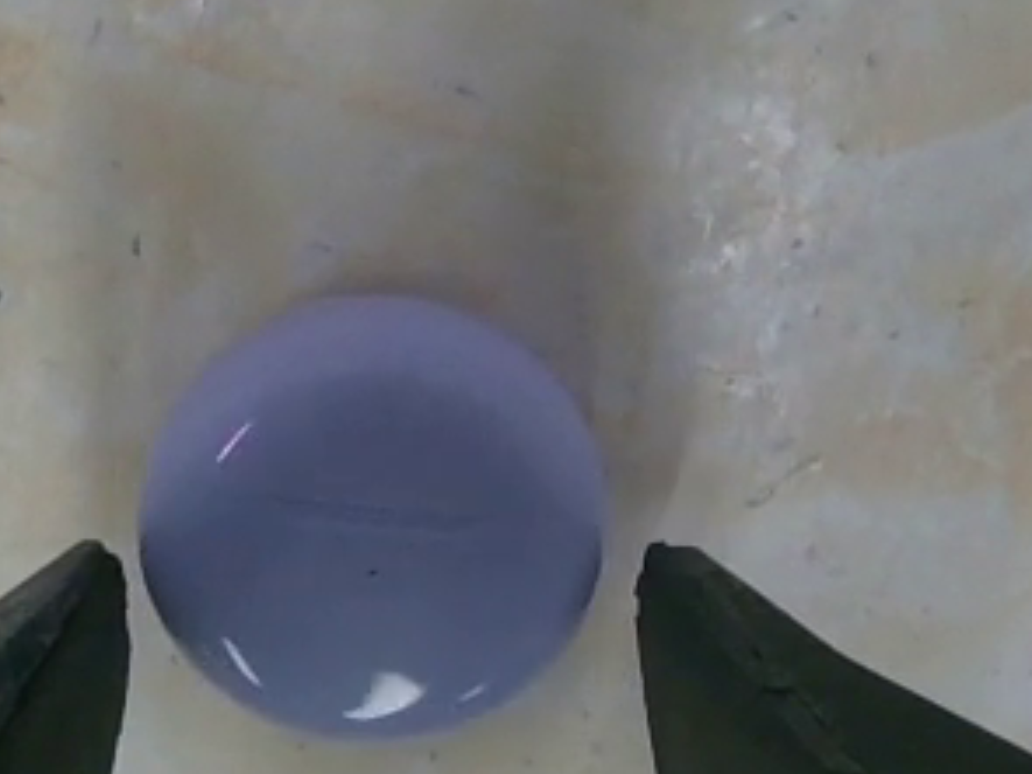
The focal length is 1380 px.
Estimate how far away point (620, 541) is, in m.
0.160
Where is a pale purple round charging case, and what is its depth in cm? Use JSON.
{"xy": [376, 485], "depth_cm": 13.4}
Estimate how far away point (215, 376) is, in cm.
14.2
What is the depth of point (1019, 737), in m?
0.168
